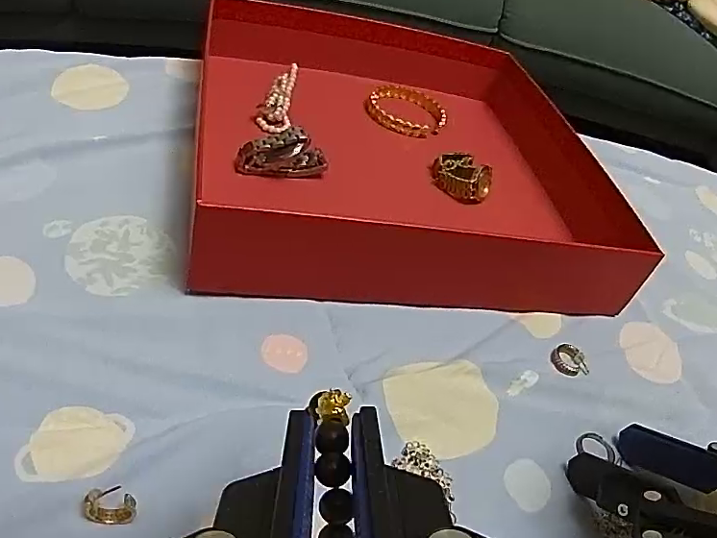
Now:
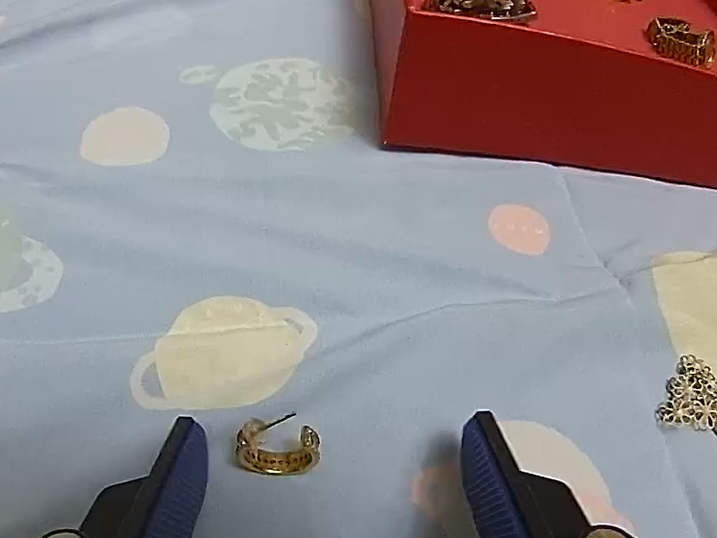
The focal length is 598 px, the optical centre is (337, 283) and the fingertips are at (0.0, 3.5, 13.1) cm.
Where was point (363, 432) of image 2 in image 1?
[163, 496]
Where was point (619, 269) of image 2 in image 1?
[359, 380]
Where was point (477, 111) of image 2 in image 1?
[253, 268]
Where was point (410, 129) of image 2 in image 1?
[207, 280]
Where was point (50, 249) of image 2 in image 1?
out of view
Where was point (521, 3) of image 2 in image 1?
[315, 158]
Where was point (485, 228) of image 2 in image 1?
[258, 353]
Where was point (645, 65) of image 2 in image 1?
[390, 229]
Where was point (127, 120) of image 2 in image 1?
[5, 267]
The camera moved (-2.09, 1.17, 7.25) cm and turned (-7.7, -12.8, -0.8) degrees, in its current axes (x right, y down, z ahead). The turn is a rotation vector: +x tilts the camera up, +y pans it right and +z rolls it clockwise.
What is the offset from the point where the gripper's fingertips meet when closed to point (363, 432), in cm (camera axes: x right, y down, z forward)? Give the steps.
Same point in image 1: (163, 496)
Lens distortion: too large to triangulate
Depth ≈ 12.8 cm
Right of the camera = (x − centre x) × depth ÷ focal length = (363 − 337) × 12.8 ÷ 598 = 0.6 cm
Down from the camera = (y − centre y) × depth ÷ focal length = (432 − 283) × 12.8 ÷ 598 = 3.2 cm
Offset = (right, down, depth) − fingertips = (0.6, 3.2, 12.8) − (0.0, 3.5, 13.1) = (0.6, -0.3, -0.3) cm
Is that point where the fingertips would close? yes
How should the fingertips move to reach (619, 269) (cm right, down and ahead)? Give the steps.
Same point in image 1: (359, 380)
Lens distortion: too large to triangulate
Depth ≈ 16.4 cm
Right of the camera ≈ 8.4 cm
Down from the camera ≈ -0.4 cm
Offset = (right, down, depth) − fingertips = (8.4, -0.4, 16.4) − (0.0, 3.5, 13.1) = (8.4, -3.9, 3.3) cm
Is that point where the fingertips would close? no
